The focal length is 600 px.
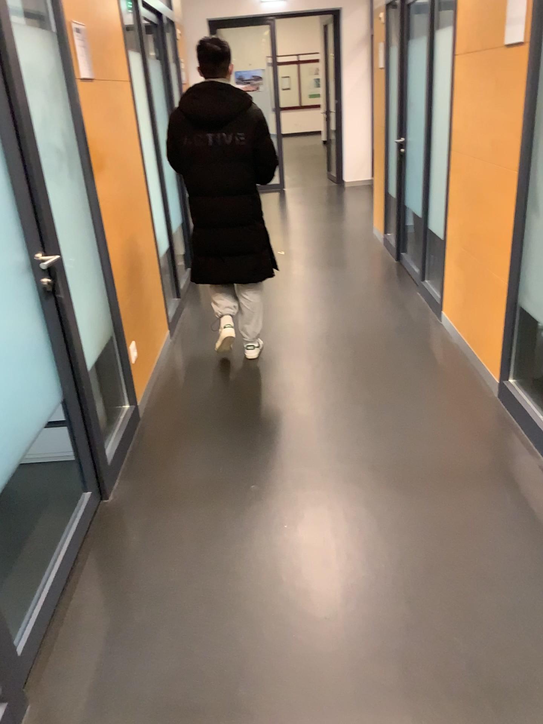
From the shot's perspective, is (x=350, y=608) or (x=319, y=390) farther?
(x=319, y=390)

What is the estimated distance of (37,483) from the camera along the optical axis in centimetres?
258

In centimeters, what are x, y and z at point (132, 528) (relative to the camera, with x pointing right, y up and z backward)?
(-52, -66, -228)

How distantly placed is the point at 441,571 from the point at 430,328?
218 cm

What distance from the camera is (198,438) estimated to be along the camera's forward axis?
2857 millimetres

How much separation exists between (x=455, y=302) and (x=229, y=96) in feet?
5.88

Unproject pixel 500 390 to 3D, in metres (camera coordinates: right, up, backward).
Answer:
(1.09, -0.17, -2.83)

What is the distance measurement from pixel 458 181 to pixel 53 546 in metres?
2.84

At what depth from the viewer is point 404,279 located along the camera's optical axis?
4.86 m

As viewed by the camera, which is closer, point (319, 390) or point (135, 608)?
point (135, 608)

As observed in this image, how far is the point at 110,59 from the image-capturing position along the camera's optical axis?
2705 mm

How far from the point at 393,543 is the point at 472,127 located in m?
2.20

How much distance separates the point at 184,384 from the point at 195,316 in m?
1.13

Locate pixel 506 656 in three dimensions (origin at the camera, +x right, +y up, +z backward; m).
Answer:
(0.65, -0.83, -1.66)

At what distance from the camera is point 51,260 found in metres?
1.95

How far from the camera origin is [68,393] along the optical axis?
213 cm

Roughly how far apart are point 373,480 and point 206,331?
6.60 feet

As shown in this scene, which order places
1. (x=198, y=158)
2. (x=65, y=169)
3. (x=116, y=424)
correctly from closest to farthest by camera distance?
(x=65, y=169) < (x=116, y=424) < (x=198, y=158)

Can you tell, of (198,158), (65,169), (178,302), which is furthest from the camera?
(178,302)

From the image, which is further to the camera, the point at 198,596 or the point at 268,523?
the point at 268,523

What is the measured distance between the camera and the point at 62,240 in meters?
2.18

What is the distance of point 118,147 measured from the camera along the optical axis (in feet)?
9.40

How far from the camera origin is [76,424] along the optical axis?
2.23m
